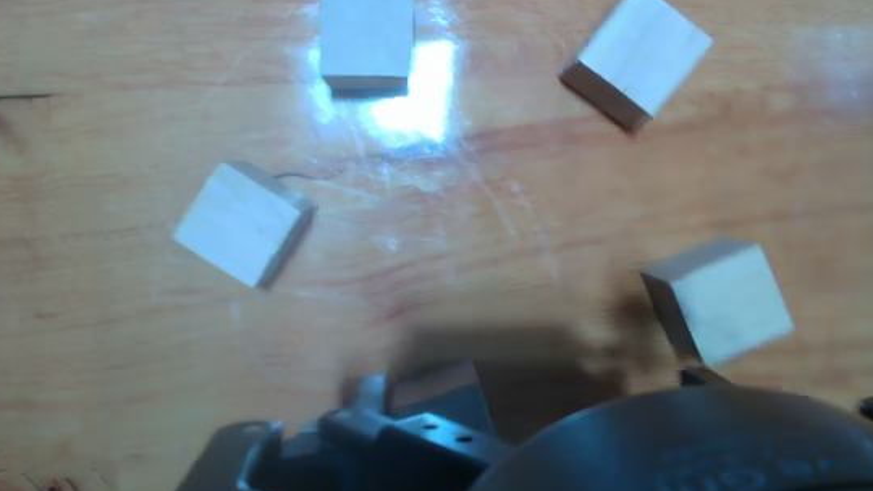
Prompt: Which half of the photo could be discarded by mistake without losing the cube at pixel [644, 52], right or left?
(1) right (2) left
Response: (2) left

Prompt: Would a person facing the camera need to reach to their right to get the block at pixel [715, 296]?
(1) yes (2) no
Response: (2) no

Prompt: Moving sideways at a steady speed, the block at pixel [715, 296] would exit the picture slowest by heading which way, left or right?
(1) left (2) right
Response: (1) left

